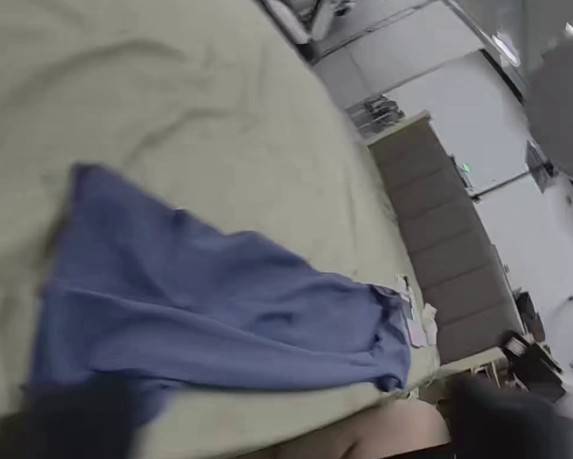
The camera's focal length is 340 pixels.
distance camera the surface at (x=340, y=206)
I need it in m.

0.759 m, roughly.

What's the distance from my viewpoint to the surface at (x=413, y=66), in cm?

284.6 cm from the camera.

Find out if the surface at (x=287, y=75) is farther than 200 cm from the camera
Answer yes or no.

no

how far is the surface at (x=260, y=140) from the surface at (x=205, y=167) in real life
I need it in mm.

The distance is about 176 mm.

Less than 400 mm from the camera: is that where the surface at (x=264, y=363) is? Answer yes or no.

yes

